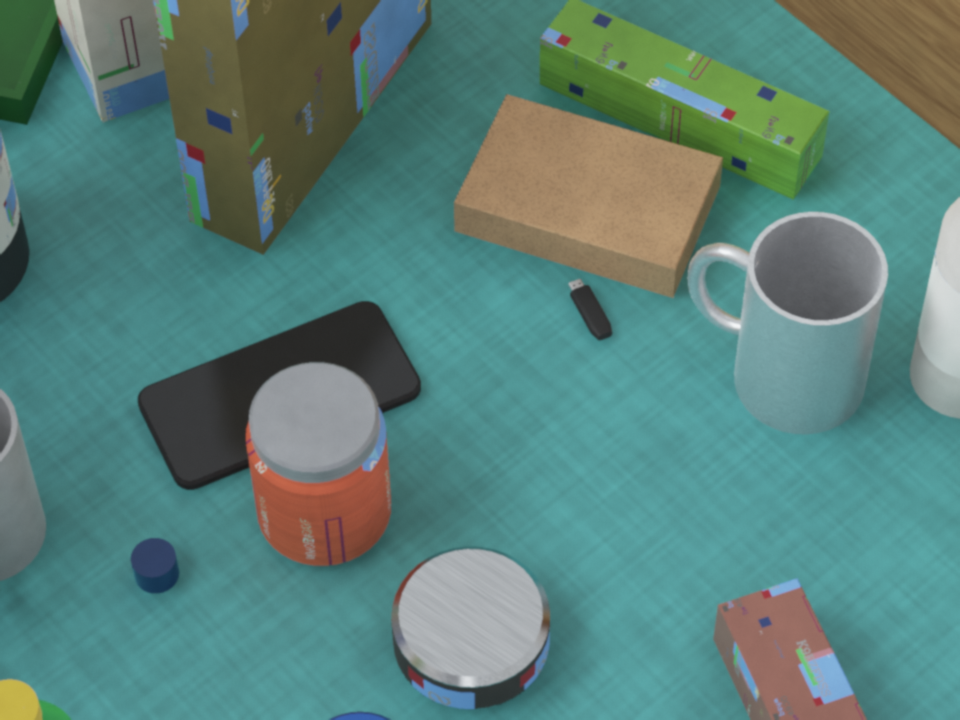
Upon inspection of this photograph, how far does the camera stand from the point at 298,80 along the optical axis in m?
1.557

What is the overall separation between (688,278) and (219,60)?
0.957ft

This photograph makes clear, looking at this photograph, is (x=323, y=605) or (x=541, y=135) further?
(x=541, y=135)

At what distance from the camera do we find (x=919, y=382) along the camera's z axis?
1.551 metres

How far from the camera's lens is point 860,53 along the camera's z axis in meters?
2.129

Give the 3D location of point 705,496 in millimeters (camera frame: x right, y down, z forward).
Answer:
(127, 77, 1524)

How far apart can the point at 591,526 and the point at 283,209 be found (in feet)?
0.908

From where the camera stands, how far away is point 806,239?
1.513m

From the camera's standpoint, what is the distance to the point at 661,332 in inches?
62.46

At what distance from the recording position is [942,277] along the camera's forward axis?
4.811ft

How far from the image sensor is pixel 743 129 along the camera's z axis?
5.291 ft

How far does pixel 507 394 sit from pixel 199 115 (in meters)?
0.238

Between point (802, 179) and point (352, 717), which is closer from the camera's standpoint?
point (352, 717)

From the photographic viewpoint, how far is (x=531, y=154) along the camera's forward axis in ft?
5.322

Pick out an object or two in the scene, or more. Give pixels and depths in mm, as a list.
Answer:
- phone (227, 384): 1559 mm
- mug (787, 349): 1481 mm

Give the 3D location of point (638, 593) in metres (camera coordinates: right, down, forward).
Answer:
(0.087, 0.129, 1.490)

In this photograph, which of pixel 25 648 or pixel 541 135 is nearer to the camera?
pixel 25 648

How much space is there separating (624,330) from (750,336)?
0.351 ft
